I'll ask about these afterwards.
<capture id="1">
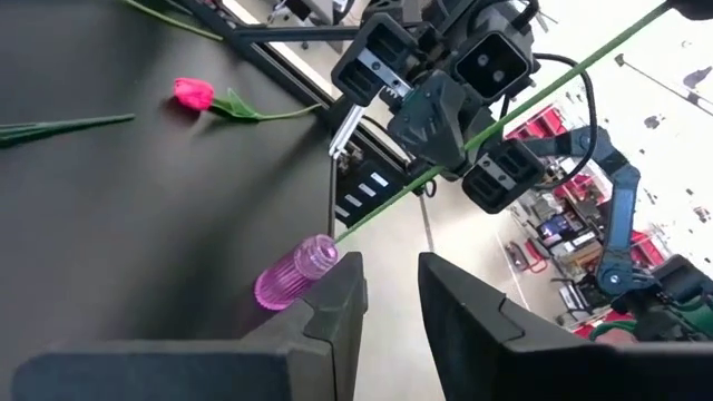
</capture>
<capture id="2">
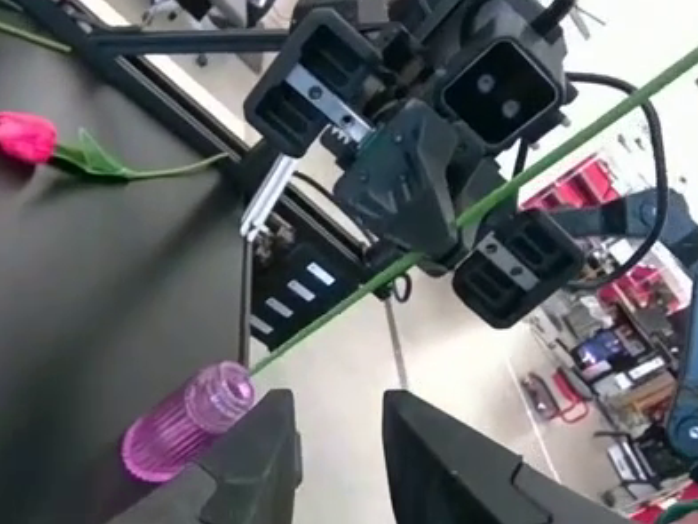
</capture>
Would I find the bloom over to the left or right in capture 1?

Left.

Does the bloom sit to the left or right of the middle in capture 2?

Left.

